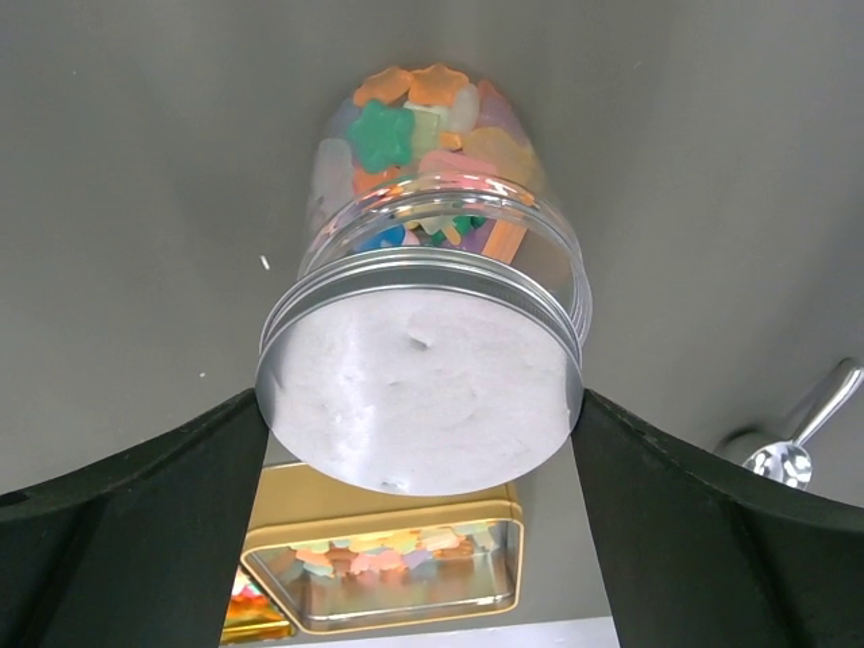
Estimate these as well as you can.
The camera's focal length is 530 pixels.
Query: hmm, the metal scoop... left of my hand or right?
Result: Right, I think.
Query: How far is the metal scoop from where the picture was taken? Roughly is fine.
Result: 14 inches from the camera.
